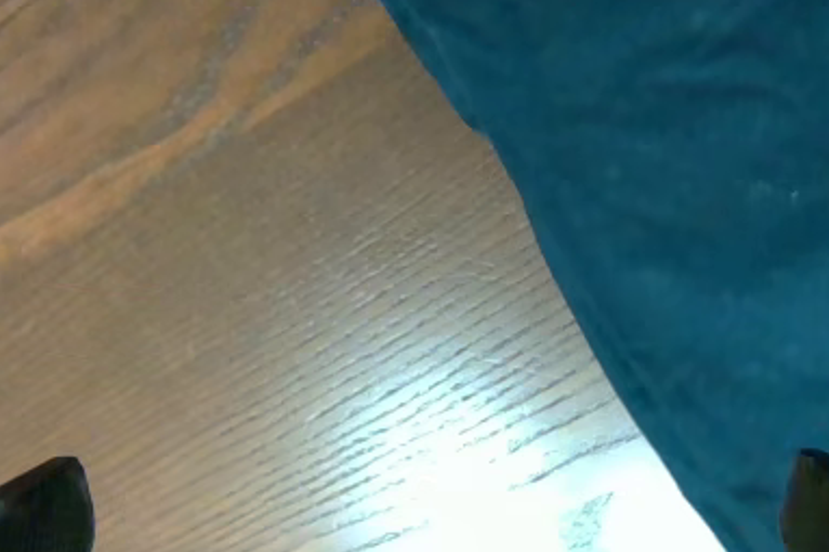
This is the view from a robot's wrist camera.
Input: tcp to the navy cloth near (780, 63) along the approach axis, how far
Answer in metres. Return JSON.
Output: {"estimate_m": 0.154}
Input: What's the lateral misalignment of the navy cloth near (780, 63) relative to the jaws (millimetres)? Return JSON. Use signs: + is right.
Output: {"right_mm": 109}
